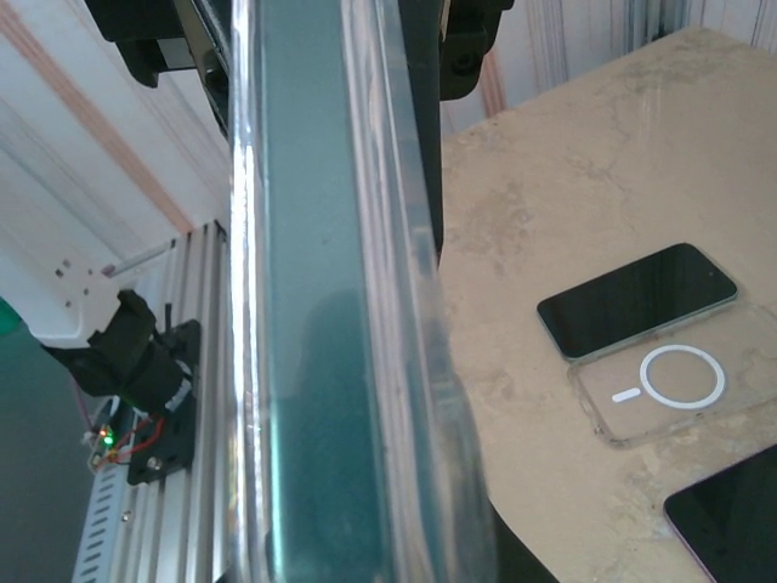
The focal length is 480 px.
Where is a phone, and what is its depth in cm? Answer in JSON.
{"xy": [673, 284], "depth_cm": 40.0}
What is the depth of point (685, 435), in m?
0.332
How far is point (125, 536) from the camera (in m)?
0.441
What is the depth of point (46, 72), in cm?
58.0
